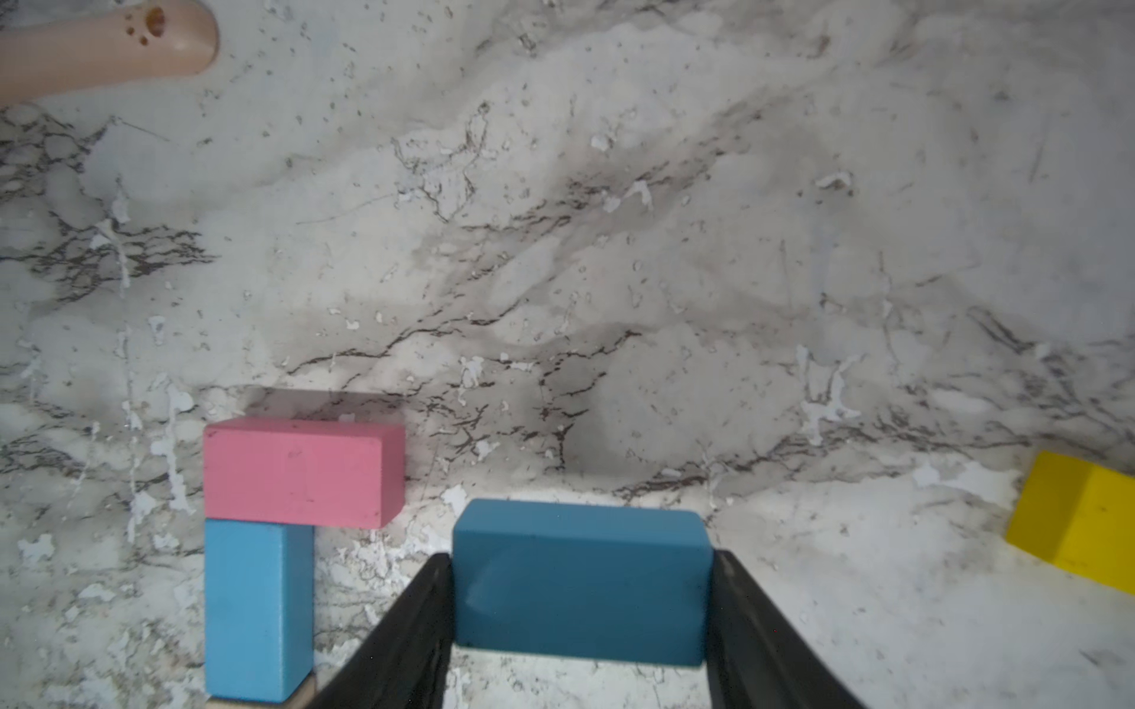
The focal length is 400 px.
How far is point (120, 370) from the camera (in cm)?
14.4
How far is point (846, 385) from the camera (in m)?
0.130
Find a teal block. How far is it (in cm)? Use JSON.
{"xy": [581, 584], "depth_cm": 8.7}
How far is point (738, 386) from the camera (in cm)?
13.1
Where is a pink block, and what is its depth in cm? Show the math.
Position in the image: (301, 472)
Opposite edges: (204, 468), (405, 477)
Span in pixels = sqrt((405 - 204)^2 + (477 - 468)^2) = 201 px
Actual span ≈ 6.3 cm
Depth = focal length * actual span / span in pixels = 400 * 6.3 / 201 = 12.5 cm
